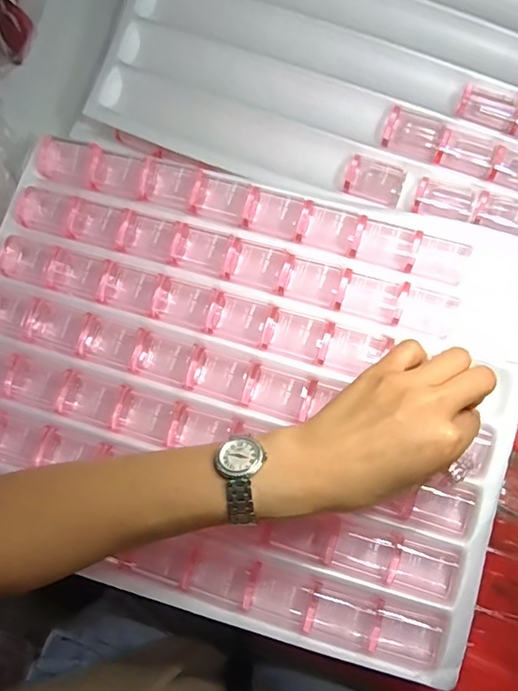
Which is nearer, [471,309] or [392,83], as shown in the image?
[471,309]

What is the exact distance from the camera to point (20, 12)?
0.541 m

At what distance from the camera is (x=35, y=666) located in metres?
0.413

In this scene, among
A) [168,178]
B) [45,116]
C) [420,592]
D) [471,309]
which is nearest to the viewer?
[420,592]

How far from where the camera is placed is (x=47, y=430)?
349 mm

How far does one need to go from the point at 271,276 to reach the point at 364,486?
0.173 metres

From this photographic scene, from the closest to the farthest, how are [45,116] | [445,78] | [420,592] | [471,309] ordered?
[420,592] < [471,309] < [445,78] < [45,116]

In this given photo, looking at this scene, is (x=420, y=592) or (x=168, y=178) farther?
(x=168, y=178)

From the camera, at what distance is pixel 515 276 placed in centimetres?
36.4

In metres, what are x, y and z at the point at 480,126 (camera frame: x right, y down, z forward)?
(0.178, -0.168, 0.435)

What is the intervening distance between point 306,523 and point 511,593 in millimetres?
180

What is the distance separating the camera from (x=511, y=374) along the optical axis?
333 millimetres

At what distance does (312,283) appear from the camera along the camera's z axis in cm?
37.3

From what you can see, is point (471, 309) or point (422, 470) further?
point (471, 309)

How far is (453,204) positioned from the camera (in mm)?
418

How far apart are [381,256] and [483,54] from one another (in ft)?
0.819

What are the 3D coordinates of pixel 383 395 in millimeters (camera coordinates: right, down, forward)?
(67, 29, 271)

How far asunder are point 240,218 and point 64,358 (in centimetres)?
16.1

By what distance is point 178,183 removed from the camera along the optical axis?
0.398 m

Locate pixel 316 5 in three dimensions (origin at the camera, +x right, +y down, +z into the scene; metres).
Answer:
(0.055, -0.307, 0.533)

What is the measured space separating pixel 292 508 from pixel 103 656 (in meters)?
0.283

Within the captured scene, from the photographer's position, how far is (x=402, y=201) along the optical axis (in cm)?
43.6

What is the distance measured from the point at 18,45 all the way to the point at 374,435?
0.515 m
